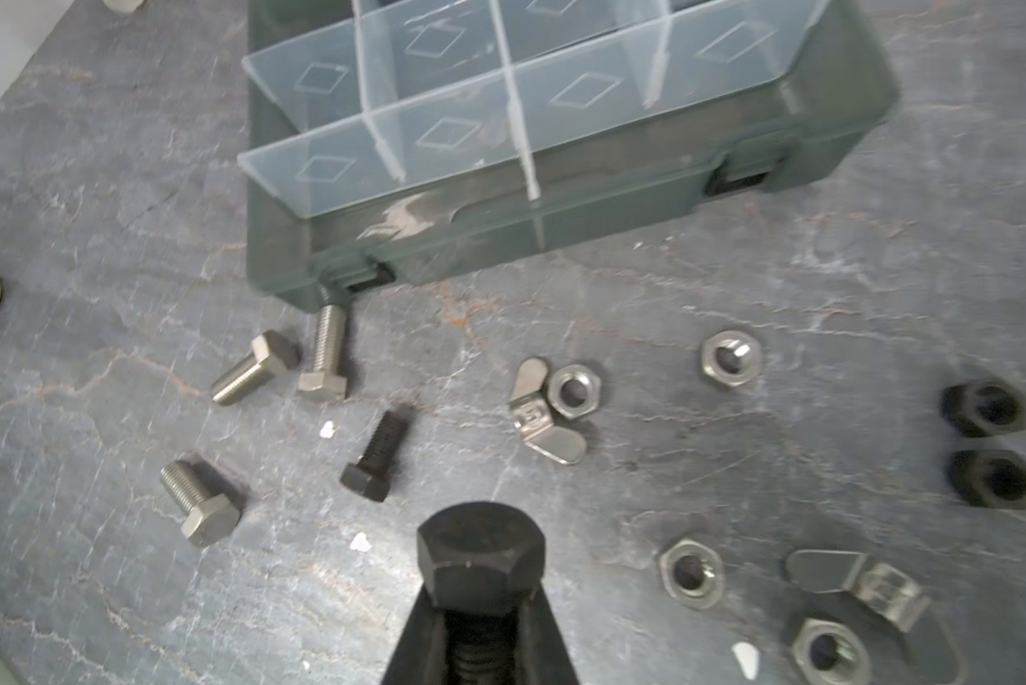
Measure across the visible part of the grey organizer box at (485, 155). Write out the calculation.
True span ≈ 28.8 cm
Edges: (243, 155), (845, 155)
Span in pixels = 845 − 243 = 602 px
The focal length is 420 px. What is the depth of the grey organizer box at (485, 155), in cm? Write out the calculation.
Distance from the camera = focal length × true span / span in pixels = 420 × 28.8 / 602 = 20.1 cm
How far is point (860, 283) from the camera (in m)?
0.198
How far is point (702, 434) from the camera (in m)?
0.197
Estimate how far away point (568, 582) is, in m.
0.194
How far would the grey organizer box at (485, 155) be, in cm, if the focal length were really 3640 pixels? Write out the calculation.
Distance from the camera = focal length × true span / span in pixels = 3640 × 28.8 / 602 = 174.1 cm
